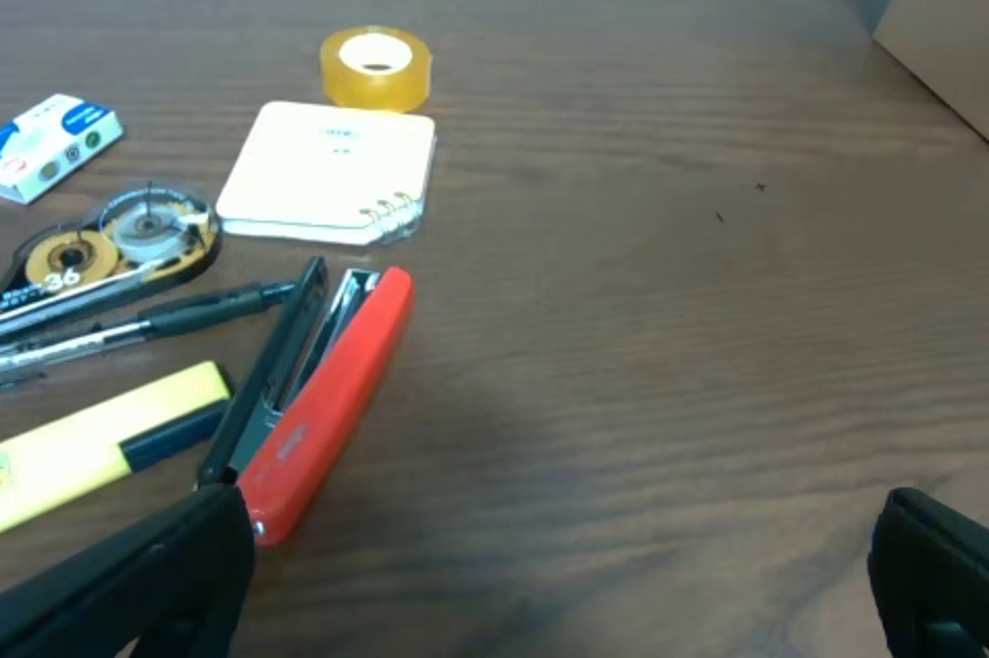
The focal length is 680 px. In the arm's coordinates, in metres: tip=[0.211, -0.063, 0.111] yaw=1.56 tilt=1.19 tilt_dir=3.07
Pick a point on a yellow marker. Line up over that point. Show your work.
Yellow marker: at (21, 477)
Going straight down, the gripper lands: below the picture
Offset right in the picture ≈ -0.137 m
Offset up in the picture ≈ 0.047 m
Picture right, in the arm's axes = (cos(yaw), sin(yaw)) = (cos(1.56), sin(1.56)) = (0.011, 1.000)
Picture up, in the arm's axes = (-sin(yaw), cos(yaw)) = (-1.000, 0.011)
Move = offset right × picture right + offset up × picture up = -0.137 × (0.011, 1.000) + 0.047 × (-1.000, 0.011) = (-0.049, -0.136) m
Target = tip + move = (0.211, -0.063) + (-0.049, -0.136) = (0.162, -0.199) m
Distance to move = √((-0.049)² + (-0.136)²) = 0.145 m
Already lined up (within 0.02 m)? 0.145 ≥ 0.02, so no
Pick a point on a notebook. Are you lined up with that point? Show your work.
Notebook: at (327, 180)
Going straight down, the gripper lands: below the picture
Offset right in the picture ≈ -0.081 m
Offset up in the picture ≈ 0.186 m
Picture right, in the arm's axes = (cos(yaw), sin(yaw)) = (cos(1.56), sin(1.56)) = (0.011, 1.000)
Picture up, in the arm's axes = (-sin(yaw), cos(yaw)) = (-1.000, 0.011)
Move = offset right × picture right + offset up × picture up = -0.081 × (0.011, 1.000) + 0.186 × (-1.000, 0.011) = (-0.187, -0.079) m
Target = tip + move = (0.211, -0.063) + (-0.187, -0.079) = (0.024, -0.142) m
Distance to move = √((-0.187)² + (-0.079)²) = 0.203 m
Lined up (within 0.02 m)? 0.203 ≥ 0.02, so no
